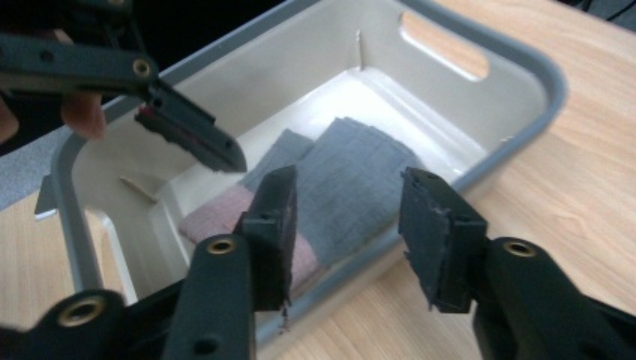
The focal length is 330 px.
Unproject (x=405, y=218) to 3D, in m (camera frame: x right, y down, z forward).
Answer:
(0.027, 0.012, 0.100)

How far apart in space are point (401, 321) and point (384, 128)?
15.1cm

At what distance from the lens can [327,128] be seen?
0.862ft

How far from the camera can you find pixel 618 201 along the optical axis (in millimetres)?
216

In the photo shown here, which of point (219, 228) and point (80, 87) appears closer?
point (80, 87)

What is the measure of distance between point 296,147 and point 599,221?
21.1 cm

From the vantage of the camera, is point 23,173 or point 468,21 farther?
point 23,173

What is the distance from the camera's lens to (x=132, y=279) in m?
0.20

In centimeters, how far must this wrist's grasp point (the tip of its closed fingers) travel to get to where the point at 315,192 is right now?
11.5

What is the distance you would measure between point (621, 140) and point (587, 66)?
0.08m

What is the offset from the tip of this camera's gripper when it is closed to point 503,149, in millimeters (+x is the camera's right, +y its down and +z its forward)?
(78, -21, 39)

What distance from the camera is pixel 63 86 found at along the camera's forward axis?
0.340 feet

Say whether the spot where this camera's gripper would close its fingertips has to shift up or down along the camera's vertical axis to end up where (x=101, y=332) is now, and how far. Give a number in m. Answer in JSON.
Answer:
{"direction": "down", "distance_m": 0.018}

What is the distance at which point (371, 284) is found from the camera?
0.22 meters

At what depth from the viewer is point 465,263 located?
0.07 m

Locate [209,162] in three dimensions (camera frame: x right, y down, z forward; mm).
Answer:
(-46, -7, 138)

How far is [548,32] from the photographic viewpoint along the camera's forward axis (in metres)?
0.31

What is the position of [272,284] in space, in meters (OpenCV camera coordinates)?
(-0.010, 0.024, 0.075)

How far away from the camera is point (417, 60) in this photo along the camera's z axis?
10.09 inches

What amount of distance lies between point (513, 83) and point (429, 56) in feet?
0.23

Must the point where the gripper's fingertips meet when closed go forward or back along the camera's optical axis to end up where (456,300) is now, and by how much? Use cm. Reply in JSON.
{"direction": "back", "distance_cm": 3.5}

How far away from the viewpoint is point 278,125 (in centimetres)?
29.9

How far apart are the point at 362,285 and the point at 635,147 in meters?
0.22

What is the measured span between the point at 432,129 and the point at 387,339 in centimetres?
16.3

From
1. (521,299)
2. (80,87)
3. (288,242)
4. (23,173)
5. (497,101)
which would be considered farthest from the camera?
(23,173)

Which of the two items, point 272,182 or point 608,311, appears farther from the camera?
point 272,182

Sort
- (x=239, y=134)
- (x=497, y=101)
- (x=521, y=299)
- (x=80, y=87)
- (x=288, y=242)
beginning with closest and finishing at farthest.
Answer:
1. (x=521, y=299)
2. (x=288, y=242)
3. (x=80, y=87)
4. (x=497, y=101)
5. (x=239, y=134)
